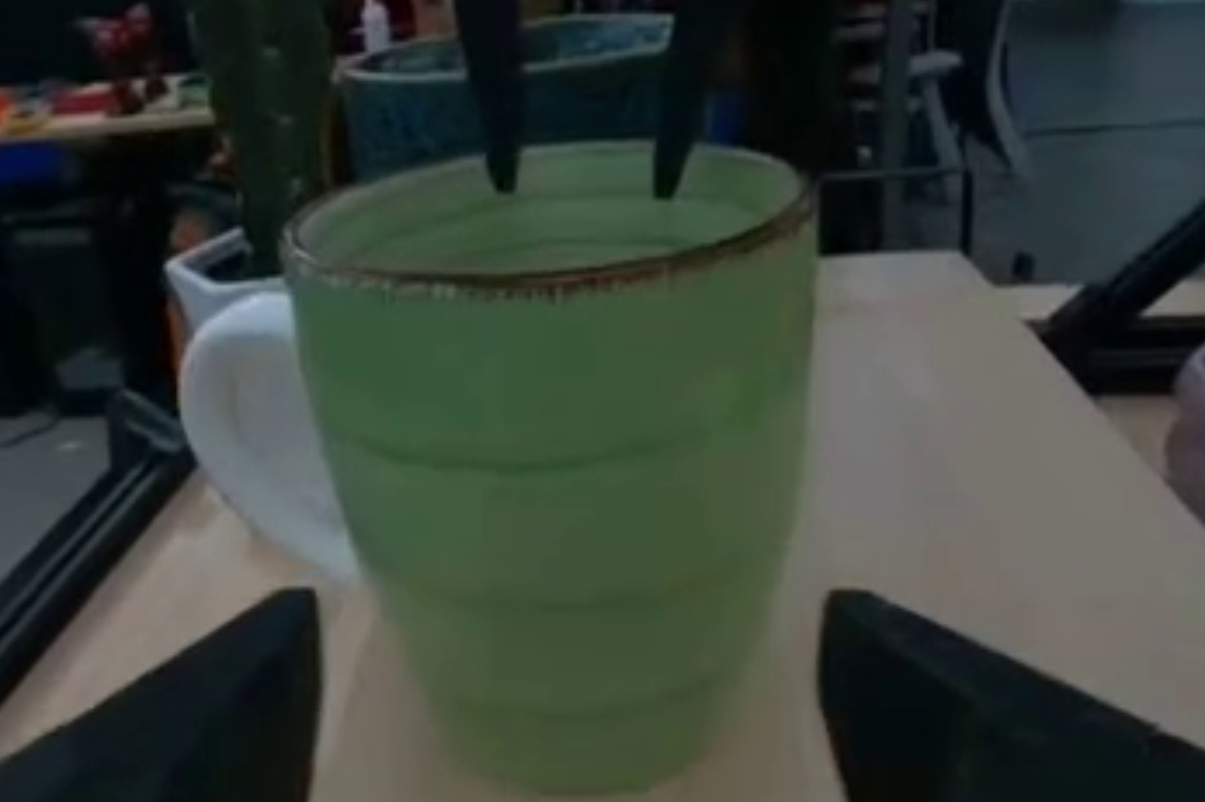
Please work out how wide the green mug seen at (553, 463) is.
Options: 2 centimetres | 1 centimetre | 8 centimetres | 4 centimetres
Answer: 8 centimetres
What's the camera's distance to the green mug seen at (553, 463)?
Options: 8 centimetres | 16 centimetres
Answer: 16 centimetres
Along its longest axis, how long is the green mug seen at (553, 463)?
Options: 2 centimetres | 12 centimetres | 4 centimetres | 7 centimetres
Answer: 12 centimetres
